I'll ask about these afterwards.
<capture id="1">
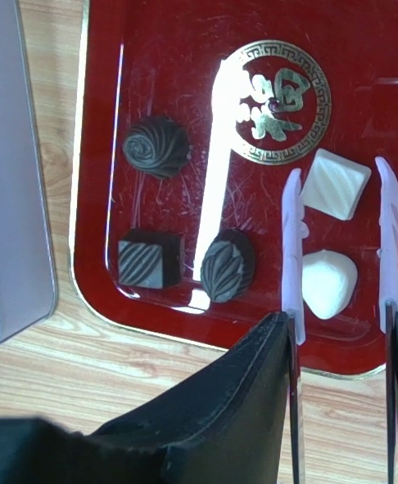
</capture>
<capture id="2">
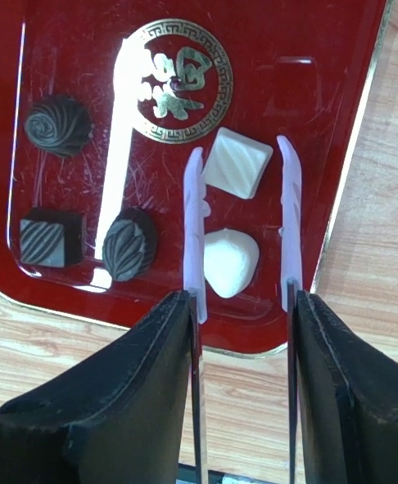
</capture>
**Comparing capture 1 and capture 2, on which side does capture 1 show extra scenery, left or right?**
left

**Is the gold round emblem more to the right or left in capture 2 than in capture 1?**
left

